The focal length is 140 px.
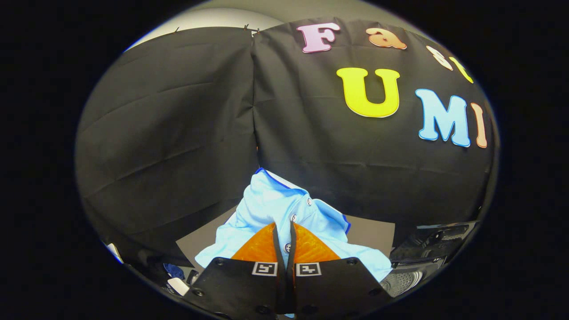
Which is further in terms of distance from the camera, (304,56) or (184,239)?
(304,56)

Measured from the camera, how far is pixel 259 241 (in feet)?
0.316

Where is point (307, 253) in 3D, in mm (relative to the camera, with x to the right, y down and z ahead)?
(13, 74, 81)

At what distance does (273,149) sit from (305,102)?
0.371m

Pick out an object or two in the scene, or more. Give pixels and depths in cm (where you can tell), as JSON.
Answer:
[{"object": "black cloth wall", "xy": [178, 133], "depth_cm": 49.8}, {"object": "washing machine", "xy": [426, 253]}, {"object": "light blue shirt", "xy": [275, 209]}, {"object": "perforated drum", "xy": [402, 280]}]

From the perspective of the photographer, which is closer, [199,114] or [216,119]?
[199,114]

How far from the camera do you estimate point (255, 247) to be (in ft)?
0.282

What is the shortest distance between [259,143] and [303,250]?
83.3 centimetres

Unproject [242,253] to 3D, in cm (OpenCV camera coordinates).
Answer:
(-3.2, 7.2, 7.6)

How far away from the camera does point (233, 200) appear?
81.2 centimetres

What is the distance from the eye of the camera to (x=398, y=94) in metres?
0.455

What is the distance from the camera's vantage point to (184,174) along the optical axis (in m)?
0.568

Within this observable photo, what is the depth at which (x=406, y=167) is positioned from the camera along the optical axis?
56.1 centimetres

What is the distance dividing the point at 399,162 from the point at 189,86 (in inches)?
44.59

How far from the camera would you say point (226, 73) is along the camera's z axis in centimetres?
56.9

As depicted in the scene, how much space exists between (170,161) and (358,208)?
109.7 centimetres

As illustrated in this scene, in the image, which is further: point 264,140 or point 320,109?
point 264,140

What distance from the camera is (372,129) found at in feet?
1.997
